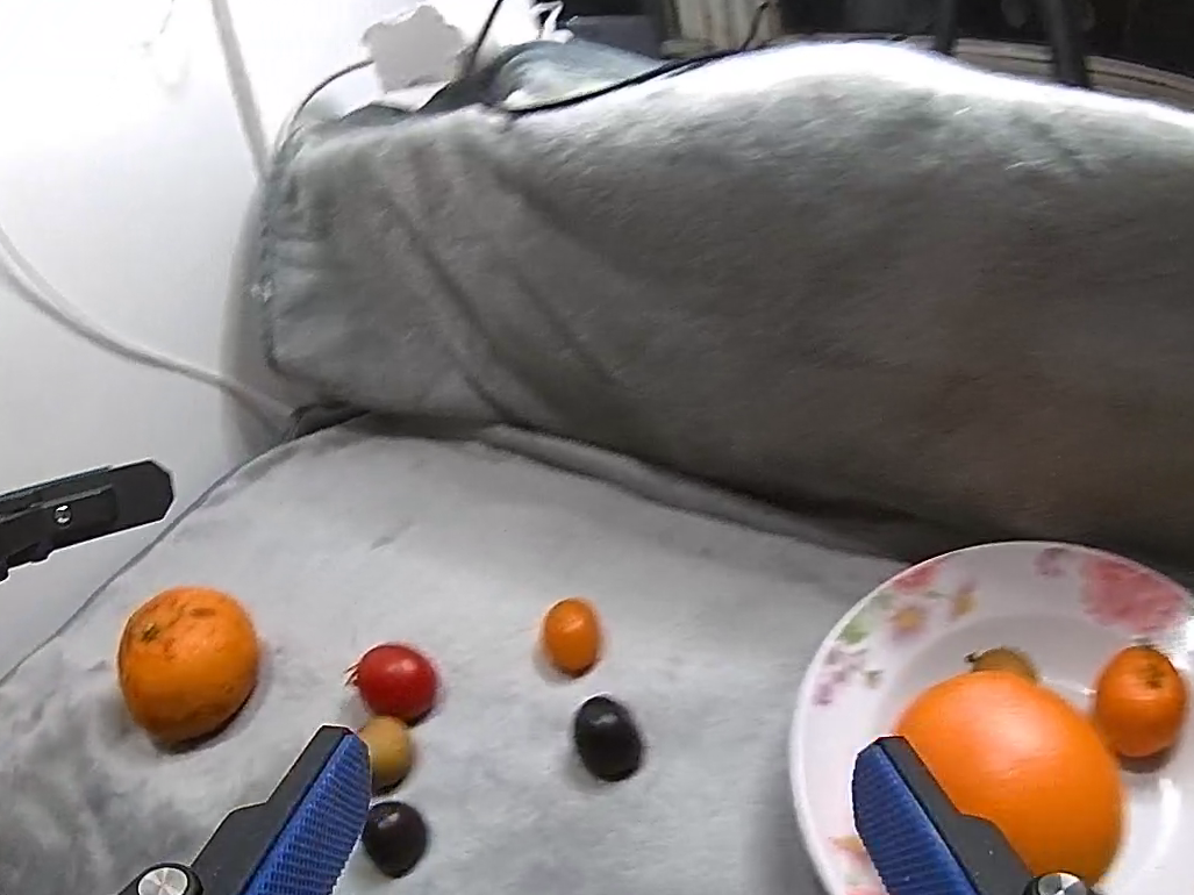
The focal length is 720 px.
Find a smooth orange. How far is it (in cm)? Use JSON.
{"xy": [191, 648], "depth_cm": 26.5}
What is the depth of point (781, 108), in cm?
21.2
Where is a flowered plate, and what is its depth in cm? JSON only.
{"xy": [1088, 616], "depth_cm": 22.4}
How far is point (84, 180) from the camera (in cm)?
30.9
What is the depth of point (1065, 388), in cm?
20.1
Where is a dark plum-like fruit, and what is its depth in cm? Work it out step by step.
Position in the image: (610, 747)
Edge pixels: (587, 701), (625, 777)
Size in the image = sqrt((625 - 587)^2 + (777 - 701)^2) = 85 px
Actual size ≈ 2.9 cm
Distance from the camera = focal length * actual size / size in the image = 720 * 2.9 / 85 = 24.6 cm
